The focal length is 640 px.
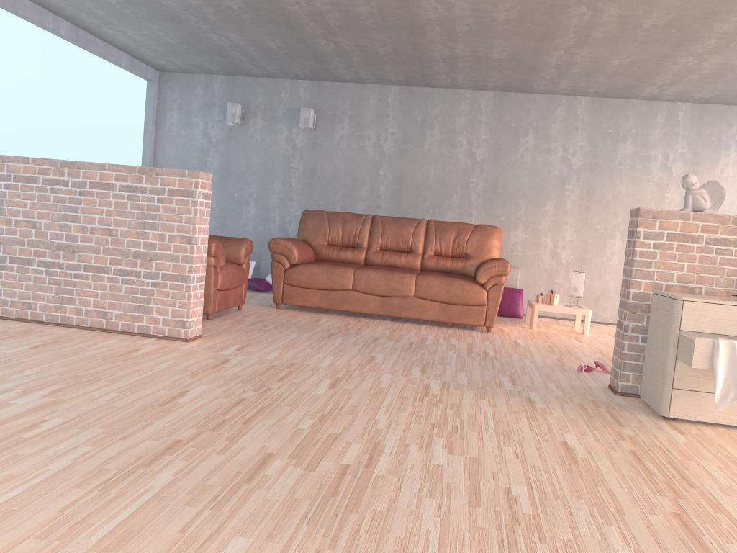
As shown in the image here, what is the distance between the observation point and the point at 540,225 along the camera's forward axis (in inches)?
281

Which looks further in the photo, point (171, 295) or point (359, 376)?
point (171, 295)

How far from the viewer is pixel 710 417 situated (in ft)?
10.2

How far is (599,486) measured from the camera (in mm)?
2167

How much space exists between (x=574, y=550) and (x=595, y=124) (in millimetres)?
6140

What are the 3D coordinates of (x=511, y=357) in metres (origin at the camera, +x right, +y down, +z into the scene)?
(1.00, 0.57, 4.48)

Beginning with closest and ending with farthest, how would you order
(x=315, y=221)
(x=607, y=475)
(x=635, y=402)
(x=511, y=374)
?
1. (x=607, y=475)
2. (x=635, y=402)
3. (x=511, y=374)
4. (x=315, y=221)

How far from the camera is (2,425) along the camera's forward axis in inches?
87.3

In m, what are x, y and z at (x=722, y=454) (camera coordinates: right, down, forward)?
(1.47, 0.74, 2.66)

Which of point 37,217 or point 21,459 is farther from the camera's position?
point 37,217

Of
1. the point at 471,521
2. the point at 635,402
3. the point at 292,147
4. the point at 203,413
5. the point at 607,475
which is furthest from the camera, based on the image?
the point at 292,147

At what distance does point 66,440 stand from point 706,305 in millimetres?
2827

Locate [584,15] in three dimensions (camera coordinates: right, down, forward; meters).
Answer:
(1.55, -1.87, 4.59)

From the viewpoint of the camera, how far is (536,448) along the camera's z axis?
2508 mm

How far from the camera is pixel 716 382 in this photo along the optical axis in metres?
2.86

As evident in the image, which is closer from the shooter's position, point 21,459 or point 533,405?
point 21,459

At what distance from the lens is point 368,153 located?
7.39 m

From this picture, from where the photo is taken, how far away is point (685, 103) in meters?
6.85

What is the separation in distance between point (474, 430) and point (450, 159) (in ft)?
16.4

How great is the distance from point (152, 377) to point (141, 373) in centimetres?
10

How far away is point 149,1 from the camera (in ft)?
16.9

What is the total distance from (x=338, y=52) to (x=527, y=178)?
252 centimetres

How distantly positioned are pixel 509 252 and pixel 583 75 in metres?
2.02
